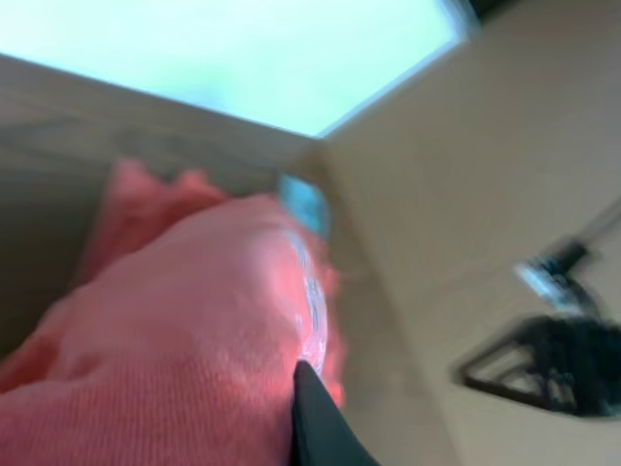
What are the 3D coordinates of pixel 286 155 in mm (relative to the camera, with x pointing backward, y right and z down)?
(-843, -50, -154)

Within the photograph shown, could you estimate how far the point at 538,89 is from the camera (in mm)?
764

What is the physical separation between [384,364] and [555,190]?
1.400 ft

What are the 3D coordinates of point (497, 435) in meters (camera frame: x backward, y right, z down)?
(-0.818, 0.351, 0.383)

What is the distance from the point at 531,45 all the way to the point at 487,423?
0.699 metres

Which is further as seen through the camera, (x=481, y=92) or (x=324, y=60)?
(x=481, y=92)

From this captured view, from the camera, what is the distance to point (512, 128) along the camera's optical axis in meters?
0.783

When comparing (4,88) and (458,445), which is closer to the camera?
(4,88)

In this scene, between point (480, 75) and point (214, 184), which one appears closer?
point (214, 184)

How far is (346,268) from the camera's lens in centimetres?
83.1

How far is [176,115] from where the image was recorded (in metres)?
0.610

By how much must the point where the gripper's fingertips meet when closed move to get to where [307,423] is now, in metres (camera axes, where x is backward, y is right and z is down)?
(0.030, 0.008, -0.005)

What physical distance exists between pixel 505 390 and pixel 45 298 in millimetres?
374

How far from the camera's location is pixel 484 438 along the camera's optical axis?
2.714 feet

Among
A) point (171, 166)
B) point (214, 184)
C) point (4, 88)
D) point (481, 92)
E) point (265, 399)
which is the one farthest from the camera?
point (481, 92)

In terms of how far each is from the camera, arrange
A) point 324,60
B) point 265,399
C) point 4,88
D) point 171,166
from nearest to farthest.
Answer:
1. point 265,399
2. point 4,88
3. point 171,166
4. point 324,60

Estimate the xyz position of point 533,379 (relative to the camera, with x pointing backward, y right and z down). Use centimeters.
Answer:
(-30.7, 15.6, 10.3)

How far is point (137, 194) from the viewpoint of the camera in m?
0.468

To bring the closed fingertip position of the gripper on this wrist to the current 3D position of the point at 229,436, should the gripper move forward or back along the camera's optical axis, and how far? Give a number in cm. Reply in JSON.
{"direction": "back", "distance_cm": 3.4}

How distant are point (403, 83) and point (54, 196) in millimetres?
701

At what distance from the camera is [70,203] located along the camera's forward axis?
15.90 inches

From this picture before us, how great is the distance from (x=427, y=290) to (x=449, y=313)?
6.0 cm

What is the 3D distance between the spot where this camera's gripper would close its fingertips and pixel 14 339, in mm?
316

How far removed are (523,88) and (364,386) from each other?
0.589m

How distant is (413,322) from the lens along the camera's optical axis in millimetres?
887

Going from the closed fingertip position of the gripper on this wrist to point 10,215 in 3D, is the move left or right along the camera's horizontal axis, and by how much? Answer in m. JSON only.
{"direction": "left", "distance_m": 0.257}

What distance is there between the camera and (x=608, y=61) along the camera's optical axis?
28.55 inches
